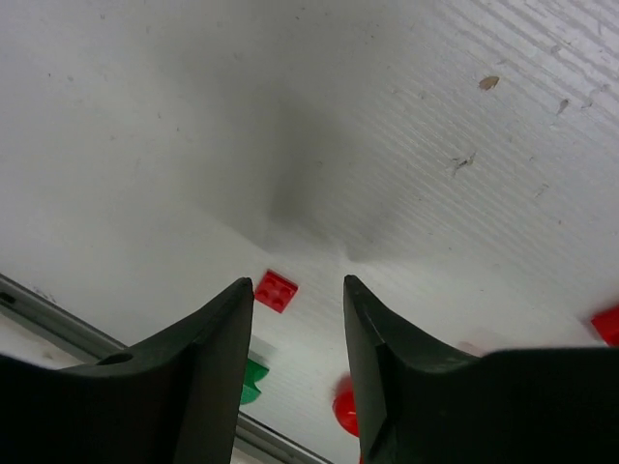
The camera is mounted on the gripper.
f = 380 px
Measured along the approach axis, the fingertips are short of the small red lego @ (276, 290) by 1.1 cm.
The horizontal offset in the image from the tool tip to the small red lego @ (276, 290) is 1.1 cm left.
